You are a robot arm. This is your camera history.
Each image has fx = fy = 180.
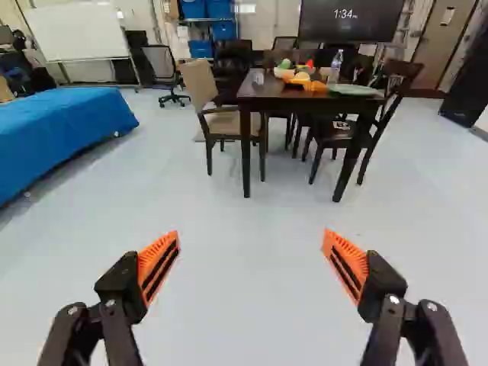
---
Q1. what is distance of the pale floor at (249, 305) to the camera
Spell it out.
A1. Eighty-six centimetres

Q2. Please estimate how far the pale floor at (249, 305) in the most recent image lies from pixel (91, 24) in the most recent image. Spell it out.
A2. Five hundred fifty-five centimetres

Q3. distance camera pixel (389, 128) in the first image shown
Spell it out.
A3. Two hundred forty-nine centimetres

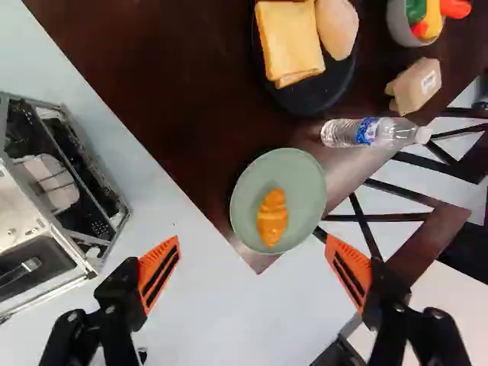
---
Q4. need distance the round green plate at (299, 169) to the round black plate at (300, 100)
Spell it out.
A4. Fifteen centimetres

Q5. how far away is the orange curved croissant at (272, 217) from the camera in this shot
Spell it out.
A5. Forty centimetres

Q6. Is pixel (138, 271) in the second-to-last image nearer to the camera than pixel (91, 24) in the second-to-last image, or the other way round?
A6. Pixel (138, 271) in the second-to-last image

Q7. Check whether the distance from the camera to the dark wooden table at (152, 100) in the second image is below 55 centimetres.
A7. Yes

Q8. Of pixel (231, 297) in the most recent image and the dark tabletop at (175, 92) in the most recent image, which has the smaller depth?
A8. The dark tabletop at (175, 92) in the most recent image

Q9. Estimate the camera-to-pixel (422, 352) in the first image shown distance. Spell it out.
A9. Nine centimetres

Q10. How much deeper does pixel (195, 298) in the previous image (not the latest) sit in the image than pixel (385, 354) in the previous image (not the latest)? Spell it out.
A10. Eighty centimetres

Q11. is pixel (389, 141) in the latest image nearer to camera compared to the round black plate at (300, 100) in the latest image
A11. Yes

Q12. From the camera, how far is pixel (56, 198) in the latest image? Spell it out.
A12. Fifty-three centimetres

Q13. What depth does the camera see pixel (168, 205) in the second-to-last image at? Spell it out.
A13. One hundred thirty-five centimetres

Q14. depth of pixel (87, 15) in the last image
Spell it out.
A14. Twenty-three centimetres

